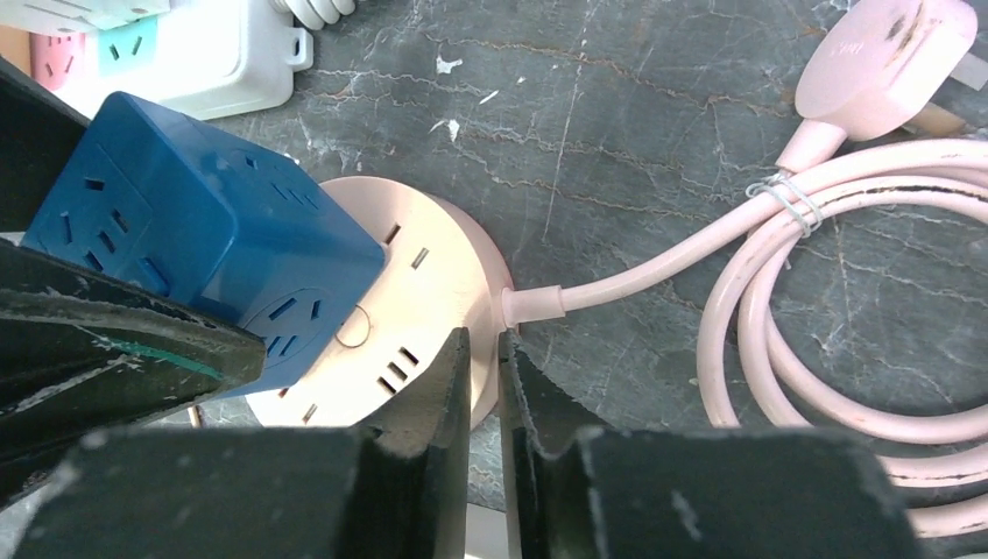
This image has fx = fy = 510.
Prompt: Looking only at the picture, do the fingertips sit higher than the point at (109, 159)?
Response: no

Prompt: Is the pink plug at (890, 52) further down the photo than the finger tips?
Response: no

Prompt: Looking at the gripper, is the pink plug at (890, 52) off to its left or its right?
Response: right

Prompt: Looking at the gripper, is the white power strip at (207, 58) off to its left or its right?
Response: left

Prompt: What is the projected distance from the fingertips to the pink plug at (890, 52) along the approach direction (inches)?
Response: 1.6

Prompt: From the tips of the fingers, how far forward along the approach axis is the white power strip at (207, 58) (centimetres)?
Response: 10.3

